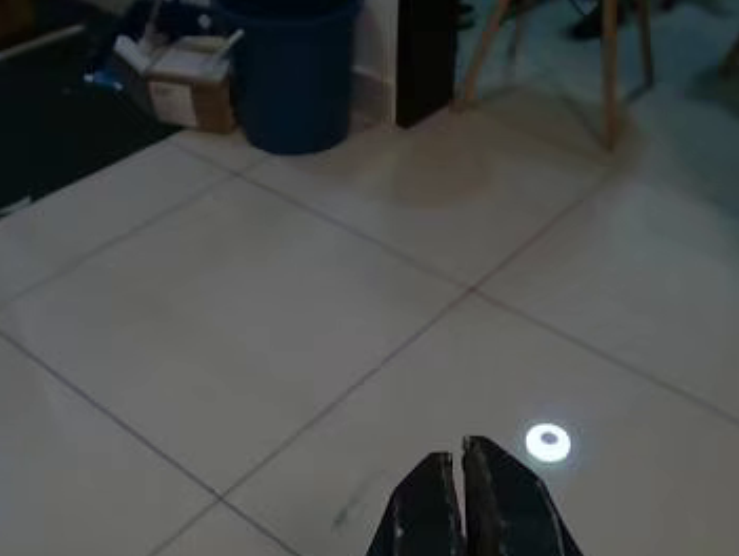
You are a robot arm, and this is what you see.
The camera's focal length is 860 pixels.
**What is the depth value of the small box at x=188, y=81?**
166.1 cm

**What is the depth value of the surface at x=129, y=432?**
110.9 cm

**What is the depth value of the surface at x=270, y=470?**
106.1 cm

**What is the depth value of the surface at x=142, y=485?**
104.3 cm

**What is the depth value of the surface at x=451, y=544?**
8.3 cm

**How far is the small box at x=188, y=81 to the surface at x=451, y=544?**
166.3 cm

